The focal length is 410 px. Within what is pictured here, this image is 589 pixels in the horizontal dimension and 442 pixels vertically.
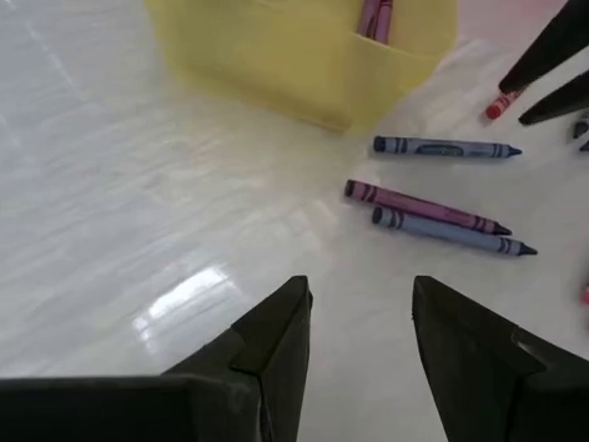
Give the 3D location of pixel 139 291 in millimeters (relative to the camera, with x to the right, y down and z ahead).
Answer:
(-61, 28, 165)

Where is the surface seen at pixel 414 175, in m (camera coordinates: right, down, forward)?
(0.065, -0.024, 0.212)

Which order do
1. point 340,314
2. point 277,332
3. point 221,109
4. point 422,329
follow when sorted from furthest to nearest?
point 221,109 > point 340,314 > point 422,329 > point 277,332

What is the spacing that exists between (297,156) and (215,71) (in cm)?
5.6

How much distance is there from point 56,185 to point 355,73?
0.437 ft

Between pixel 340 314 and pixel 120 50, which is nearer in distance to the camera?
pixel 340 314

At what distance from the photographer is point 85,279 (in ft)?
0.53

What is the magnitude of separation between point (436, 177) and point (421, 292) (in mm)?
134

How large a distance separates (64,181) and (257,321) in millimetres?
135

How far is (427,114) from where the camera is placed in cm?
22.9

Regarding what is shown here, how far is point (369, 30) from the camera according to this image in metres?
0.24

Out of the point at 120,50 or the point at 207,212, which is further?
the point at 120,50

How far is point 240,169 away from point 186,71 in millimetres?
57

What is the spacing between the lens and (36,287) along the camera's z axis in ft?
0.52

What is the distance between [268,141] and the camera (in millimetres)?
201

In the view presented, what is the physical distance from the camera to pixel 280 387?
7.0cm

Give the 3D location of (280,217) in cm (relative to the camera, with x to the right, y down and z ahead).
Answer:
(-0.6, -0.1, 18.8)

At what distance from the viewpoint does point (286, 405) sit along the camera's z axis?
7.7 cm

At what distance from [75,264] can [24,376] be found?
4.3 cm

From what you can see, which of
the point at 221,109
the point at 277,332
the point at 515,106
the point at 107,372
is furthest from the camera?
the point at 515,106

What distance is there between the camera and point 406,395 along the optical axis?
170 millimetres

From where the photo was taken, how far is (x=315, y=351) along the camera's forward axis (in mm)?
170

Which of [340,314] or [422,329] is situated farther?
[340,314]
